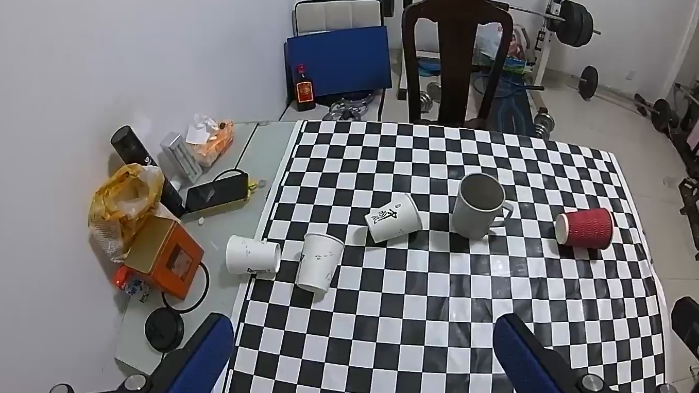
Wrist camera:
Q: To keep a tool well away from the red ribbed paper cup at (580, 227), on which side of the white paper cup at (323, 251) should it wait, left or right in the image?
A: left
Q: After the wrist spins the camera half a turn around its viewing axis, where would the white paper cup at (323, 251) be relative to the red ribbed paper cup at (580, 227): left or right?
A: right
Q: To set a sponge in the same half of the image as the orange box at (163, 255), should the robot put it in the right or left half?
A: left
